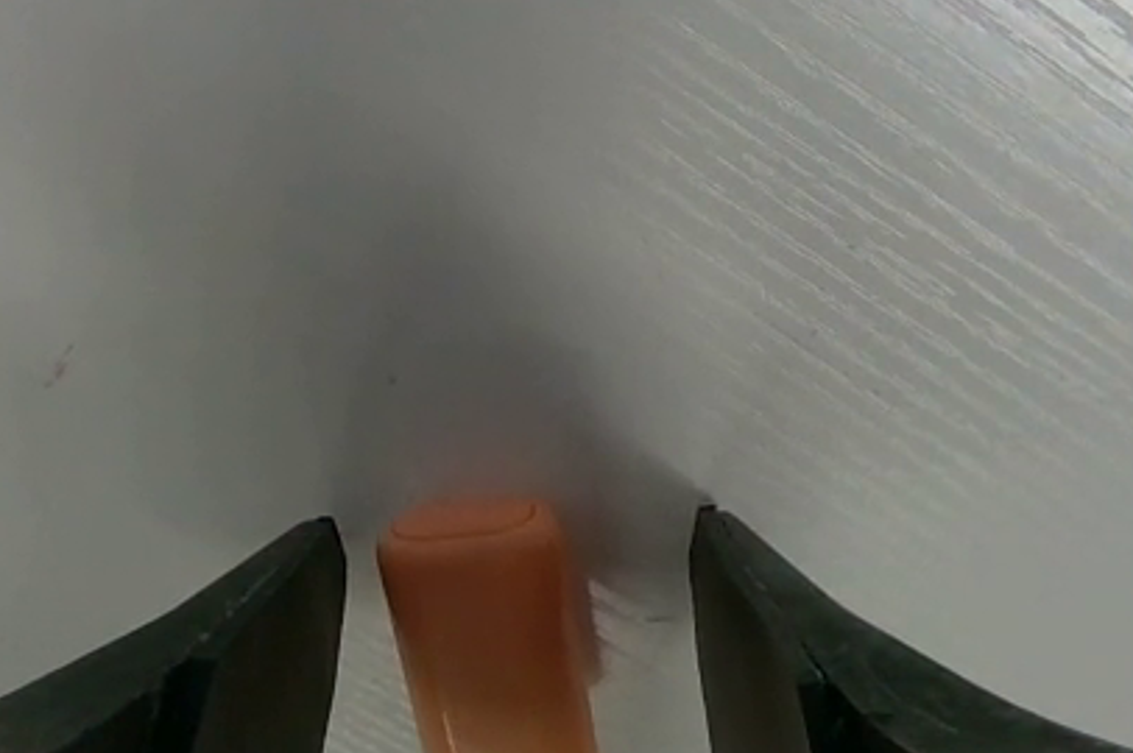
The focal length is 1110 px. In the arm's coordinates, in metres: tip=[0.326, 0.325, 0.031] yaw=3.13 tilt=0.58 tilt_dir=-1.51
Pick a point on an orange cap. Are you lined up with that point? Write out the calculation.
Orange cap: at (484, 589)
Where the gripper would land: (516, 538)
Gap right in the image: about -0.003 m
Gap up in the image: about 0.000 m
Image right, in the arm's axes = (cos(yaw), sin(yaw)) = (cos(3.13), sin(3.13)) = (-1.000, 0.012)
Image up, in the arm's axes = (-sin(yaw), cos(yaw)) = (-0.012, -1.000)
Move = gap right * image right + gap up * image up = -0.003 * (-1.000, 0.012) + 0.000 * (-0.012, -1.000) = (0.003, 0.000) m
New position = tip + move = (0.326, 0.325) + (0.003, 0.000) = (0.329, 0.325) m
Distance to move = sqrt(0.003^2 + 0.000^2) = 0.003 m
Lined up (within 0.02 m)? 0.003 < 0.02, so yes
